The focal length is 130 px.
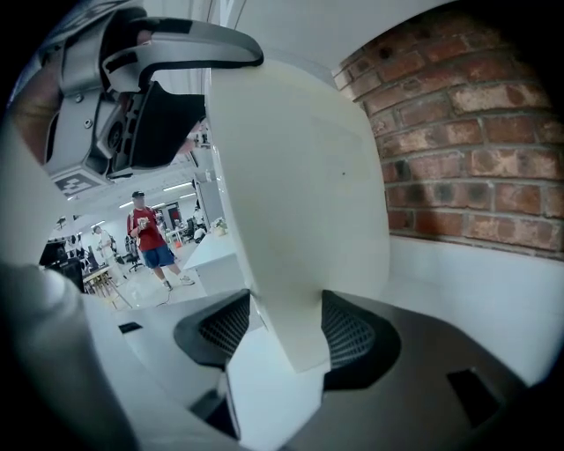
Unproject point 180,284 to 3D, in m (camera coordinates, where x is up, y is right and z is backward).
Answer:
(-1.033, -1.818, -1.860)

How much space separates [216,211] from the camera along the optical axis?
6.428 ft

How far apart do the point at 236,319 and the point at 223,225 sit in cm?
136.3

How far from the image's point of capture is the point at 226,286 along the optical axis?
2.241 feet

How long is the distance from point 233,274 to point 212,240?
1.993ft

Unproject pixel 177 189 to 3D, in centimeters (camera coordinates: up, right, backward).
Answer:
(116.2, -345.7, -355.2)

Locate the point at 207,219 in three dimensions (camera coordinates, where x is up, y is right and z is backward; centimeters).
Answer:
(9.3, -120.2, -190.9)

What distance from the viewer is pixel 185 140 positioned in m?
0.101

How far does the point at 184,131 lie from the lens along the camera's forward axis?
0.309ft

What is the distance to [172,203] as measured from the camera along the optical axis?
3.505 metres

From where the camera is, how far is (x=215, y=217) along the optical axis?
6.429 feet

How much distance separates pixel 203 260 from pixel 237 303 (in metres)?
0.727

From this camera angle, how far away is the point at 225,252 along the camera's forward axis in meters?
0.709

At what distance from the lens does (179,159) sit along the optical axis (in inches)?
121.22

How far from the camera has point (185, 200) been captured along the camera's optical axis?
376.3 centimetres
